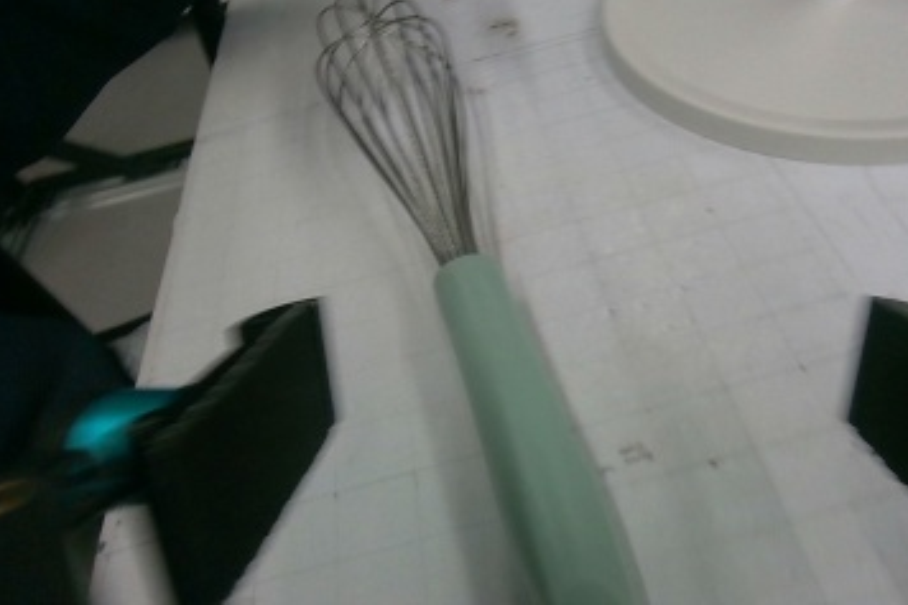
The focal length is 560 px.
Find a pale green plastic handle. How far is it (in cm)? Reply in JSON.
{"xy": [559, 509], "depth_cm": 12.8}
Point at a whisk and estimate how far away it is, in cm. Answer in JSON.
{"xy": [386, 75], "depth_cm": 28.3}
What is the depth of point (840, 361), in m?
0.160
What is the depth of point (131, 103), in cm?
155.5
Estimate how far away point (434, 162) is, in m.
0.239
